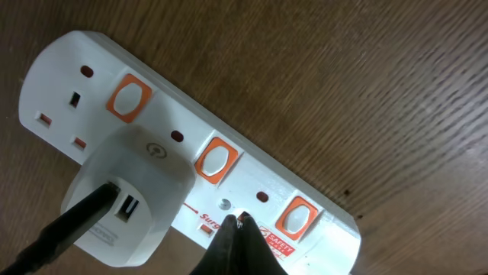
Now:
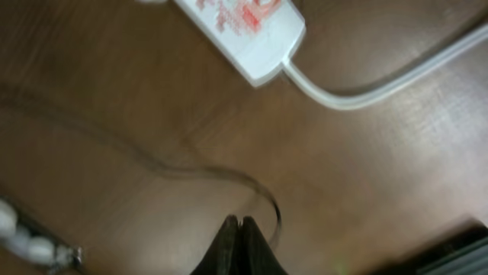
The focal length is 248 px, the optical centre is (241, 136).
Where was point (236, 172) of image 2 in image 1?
out of view
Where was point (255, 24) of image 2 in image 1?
[284, 252]
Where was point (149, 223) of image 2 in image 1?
out of view
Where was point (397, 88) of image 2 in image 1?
out of view
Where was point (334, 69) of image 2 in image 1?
[412, 261]
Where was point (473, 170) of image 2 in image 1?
out of view
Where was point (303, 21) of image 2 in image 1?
[356, 235]
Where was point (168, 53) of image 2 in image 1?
[178, 257]
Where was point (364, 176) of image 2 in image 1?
out of view
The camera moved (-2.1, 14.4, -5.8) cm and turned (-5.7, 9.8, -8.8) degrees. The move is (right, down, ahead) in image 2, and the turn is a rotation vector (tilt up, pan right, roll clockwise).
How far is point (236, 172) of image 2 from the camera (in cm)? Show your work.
Same point in image 1: out of view, so can't triangulate
Depth ≈ 29.4 cm
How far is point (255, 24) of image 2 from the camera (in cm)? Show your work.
Same point in image 1: (284, 252)
Lens distortion: small
Corrected for the turn = (284, 252) rotated by (5.7, -9.8, 8.8) degrees = (225, 224)
Parallax in y = 224 - 24 = 200 px
Pixels from centre = 224 - 136 = 88 px
Depth = (focal length * move down - pixels from centre * move ahead) / parallax = (248 * 14.4 - 88 * (-5.8)) / 200 = (3571.2 - (-510.4)) / 200 = 4081.6 / 200 = 20.4 cm
